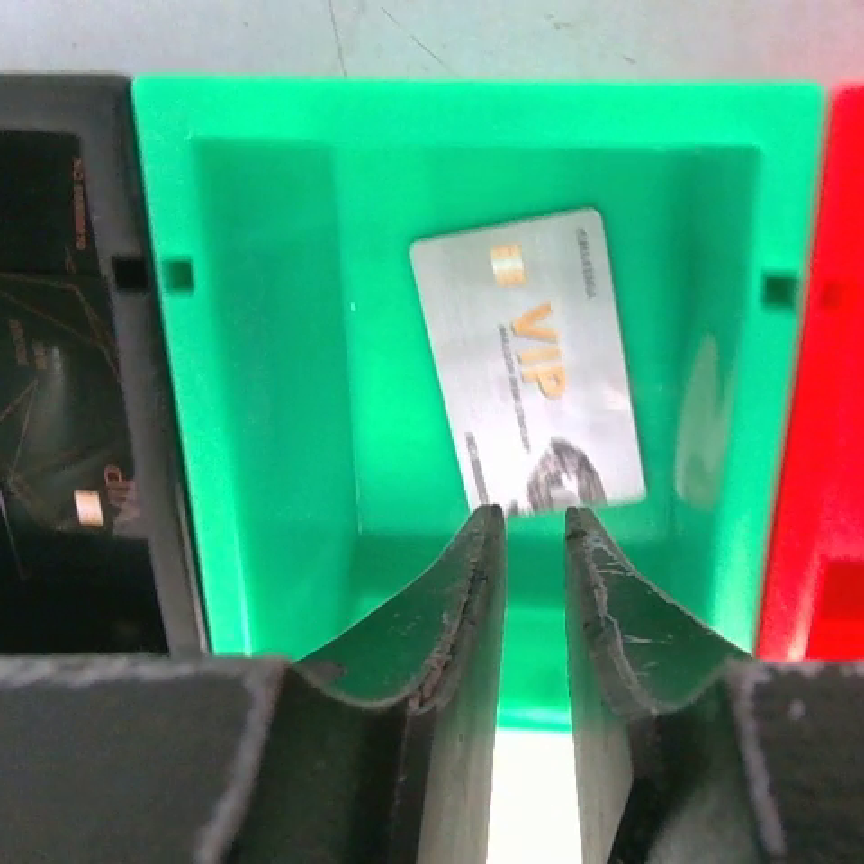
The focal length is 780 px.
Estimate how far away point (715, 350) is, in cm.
17.0
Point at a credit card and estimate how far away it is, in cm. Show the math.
Pixel: (517, 288)
Opposite edges: (504, 225), (557, 508)
Size in the image = √((557 − 504)² + (508 − 225)²) = 288 px
True size ≈ 8.6 cm
Distance = focal length × true size ÷ size in the image = 780 × 8.6 ÷ 288 = 23.3 cm
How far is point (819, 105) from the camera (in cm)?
12.7
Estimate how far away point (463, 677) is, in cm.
7.4
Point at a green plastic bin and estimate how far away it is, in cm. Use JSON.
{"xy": [305, 171], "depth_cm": 19.2}
